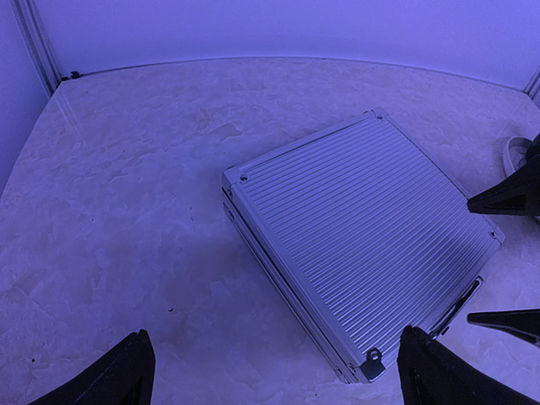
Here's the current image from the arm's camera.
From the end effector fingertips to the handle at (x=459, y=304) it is 0.19 metres.
